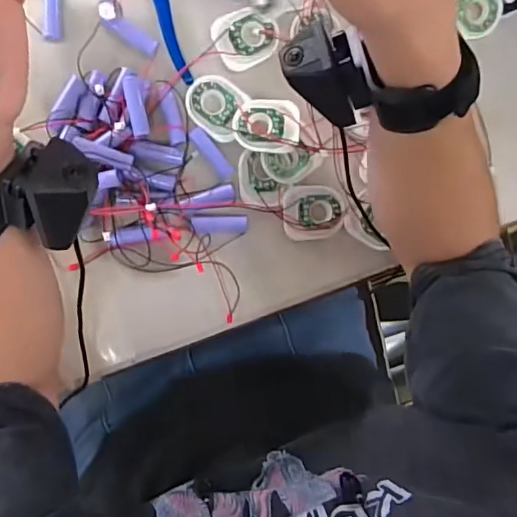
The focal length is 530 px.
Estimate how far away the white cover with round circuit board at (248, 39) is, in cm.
47.3
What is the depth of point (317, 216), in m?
0.484
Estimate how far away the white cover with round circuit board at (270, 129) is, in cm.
47.0
